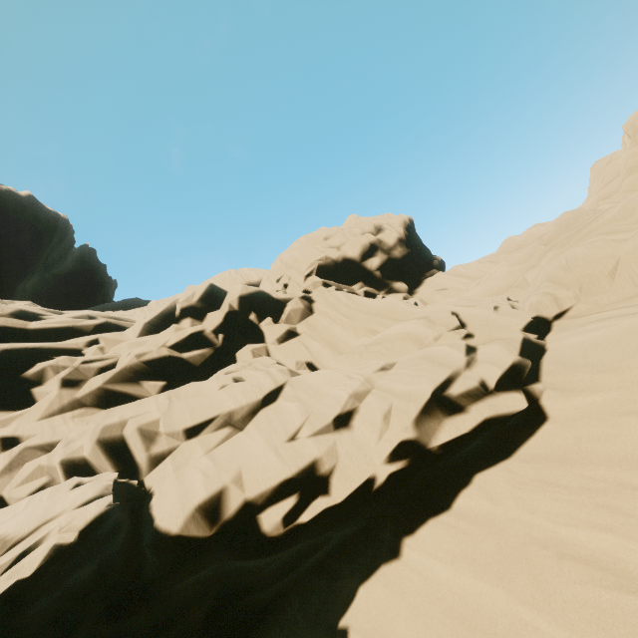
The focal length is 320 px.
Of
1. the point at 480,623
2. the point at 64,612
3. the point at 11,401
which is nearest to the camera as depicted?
the point at 480,623

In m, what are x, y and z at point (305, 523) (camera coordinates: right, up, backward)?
(-0.30, -4.55, -7.09)

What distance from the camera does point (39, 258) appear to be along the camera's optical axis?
4156cm

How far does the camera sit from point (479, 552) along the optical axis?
19.6ft

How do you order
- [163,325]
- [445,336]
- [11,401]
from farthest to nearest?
[163,325] → [11,401] → [445,336]

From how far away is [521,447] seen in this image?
7.15 meters

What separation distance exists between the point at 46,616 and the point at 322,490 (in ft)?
17.3

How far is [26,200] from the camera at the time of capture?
4112 centimetres

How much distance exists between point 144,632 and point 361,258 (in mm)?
20198

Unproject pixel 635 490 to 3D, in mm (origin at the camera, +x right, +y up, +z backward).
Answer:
(5007, -2721, -5047)

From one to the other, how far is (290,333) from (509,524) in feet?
35.9

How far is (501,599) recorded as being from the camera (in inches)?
203

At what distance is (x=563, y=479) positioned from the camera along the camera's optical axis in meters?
5.95

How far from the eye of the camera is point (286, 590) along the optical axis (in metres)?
10.2

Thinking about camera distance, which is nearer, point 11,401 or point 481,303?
point 481,303

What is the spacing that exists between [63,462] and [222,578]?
5.63 m

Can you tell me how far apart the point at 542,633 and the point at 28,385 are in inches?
665

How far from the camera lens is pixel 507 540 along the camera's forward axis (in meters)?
5.76

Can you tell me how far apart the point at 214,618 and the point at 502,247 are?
2453 cm

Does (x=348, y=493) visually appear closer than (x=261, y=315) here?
Yes

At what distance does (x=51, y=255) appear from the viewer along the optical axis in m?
46.6

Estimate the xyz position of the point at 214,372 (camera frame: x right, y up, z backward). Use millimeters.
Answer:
(-4753, -2433, -14555)

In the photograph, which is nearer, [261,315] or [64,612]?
[64,612]
